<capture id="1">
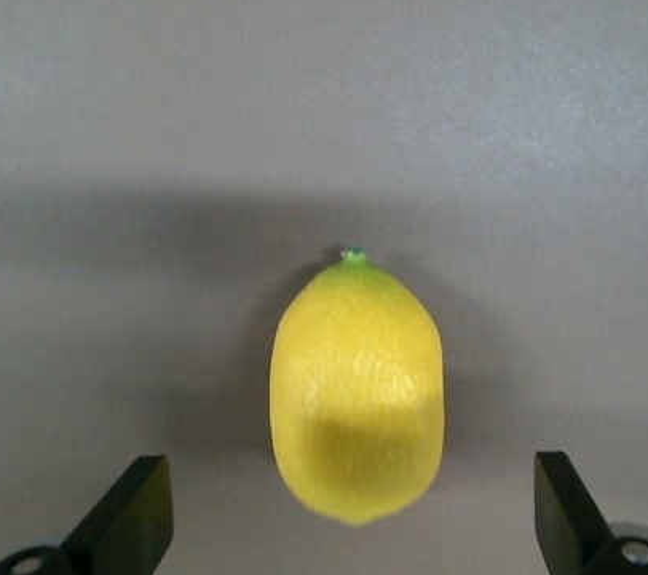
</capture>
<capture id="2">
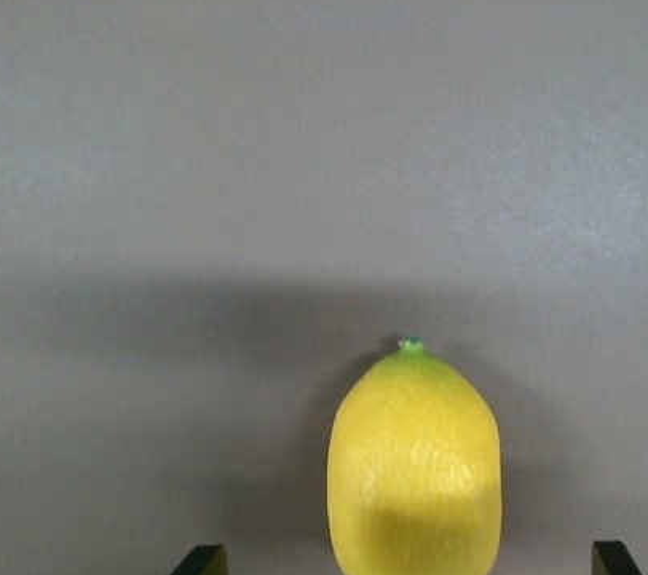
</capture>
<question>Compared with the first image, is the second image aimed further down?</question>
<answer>no</answer>
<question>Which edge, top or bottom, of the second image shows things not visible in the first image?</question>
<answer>top</answer>
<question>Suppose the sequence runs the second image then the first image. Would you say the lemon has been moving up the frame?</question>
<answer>yes</answer>
